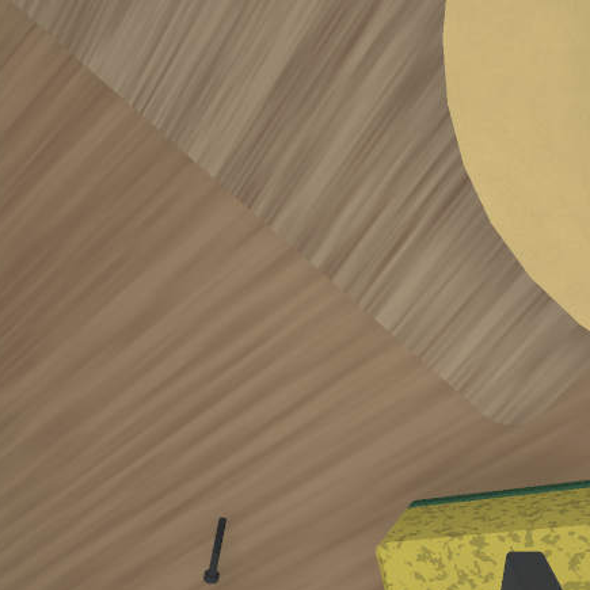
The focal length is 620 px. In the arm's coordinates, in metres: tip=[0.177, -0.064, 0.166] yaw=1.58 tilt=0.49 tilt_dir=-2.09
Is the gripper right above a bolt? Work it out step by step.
Bolt: at (212, 571)
Going straight down, the gripper lands at: (377, 457)
Offset right in the image ≈ -0.060 m
Offset up in the image ≈ -0.051 m
Image right, in the arm's axes = (cos(yaw), sin(yaw)) = (cos(1.58), sin(1.58)) = (-0.009, 1.000)
Image up, in the arm's axes = (-sin(yaw), cos(yaw)) = (-1.000, -0.009)
Move = offset right × image right + offset up × image up = -0.060 × (-0.009, 1.000) + (-0.051) × (-1.000, -0.009) = (0.052, -0.060) m
Goal = tip + move = (0.177, -0.064) + (0.052, -0.060) = (0.229, -0.124) m
Distance to move = √(0.052² + (-0.060)²) = 0.079 m
Lined up (within 0.02 m)? 0.079 ≥ 0.02, so no
